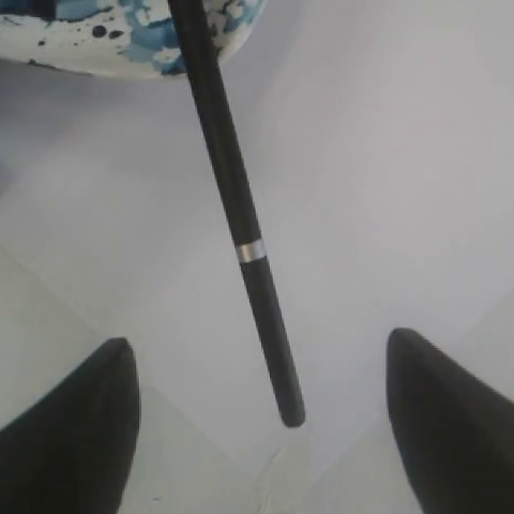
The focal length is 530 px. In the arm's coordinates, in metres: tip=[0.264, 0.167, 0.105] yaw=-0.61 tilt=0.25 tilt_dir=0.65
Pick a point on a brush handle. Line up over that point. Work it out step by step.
Brush handle: pixel (190, 16)
Spot straight below the gripper: (233, 287)
Gap right in the picture: about -0.017 m
Gap up in the picture: about 0.096 m
Picture right, in the arm's axes = (cos(yaw), sin(yaw)) = (cos(-0.61), sin(-0.61)) = (0.820, -0.573)
Picture up, in the arm's axes = (-sin(yaw), cos(yaw)) = (0.573, 0.820)
Move = gap right * picture right + gap up * picture up = -0.017 * (0.820, -0.573) + 0.096 * (0.573, 0.820) = (0.041, 0.088) m
Target = tip + move = (0.264, 0.167) + (0.041, 0.088) = (0.305, 0.255) m
Length of the move = sqrt(0.041^2 + 0.088^2) = 0.097 m
Lined up already (within 0.02 m)? 0.097 >= 0.02, so no
